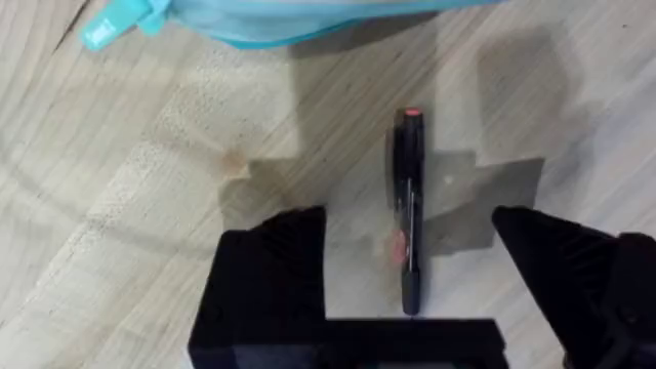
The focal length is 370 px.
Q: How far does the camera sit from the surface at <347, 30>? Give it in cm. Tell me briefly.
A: Depth: 17.1 cm.
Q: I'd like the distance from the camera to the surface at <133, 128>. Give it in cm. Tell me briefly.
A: 17.2 cm, roughly.
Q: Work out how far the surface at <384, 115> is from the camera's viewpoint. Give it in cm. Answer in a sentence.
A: It's about 19.0 cm away.
